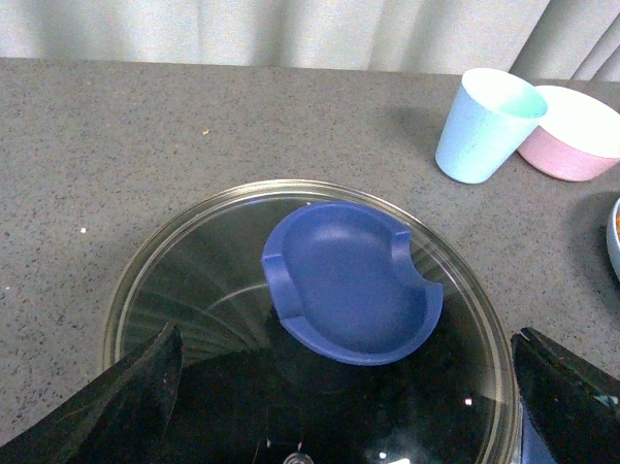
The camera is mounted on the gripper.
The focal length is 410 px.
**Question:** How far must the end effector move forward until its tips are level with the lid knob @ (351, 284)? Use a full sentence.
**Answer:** Along where the gripper points, the separation between its tips and the lid knob @ (351, 284) is 1.4 in.

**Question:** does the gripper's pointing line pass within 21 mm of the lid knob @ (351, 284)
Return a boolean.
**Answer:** true

